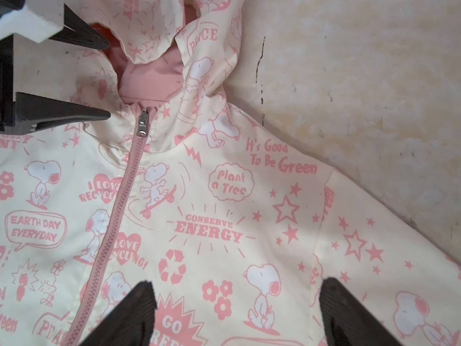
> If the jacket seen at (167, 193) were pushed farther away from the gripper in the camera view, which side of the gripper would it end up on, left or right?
left
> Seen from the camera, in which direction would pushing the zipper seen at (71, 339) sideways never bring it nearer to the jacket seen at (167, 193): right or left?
left
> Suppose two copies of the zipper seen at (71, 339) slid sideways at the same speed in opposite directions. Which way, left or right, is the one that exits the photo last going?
right
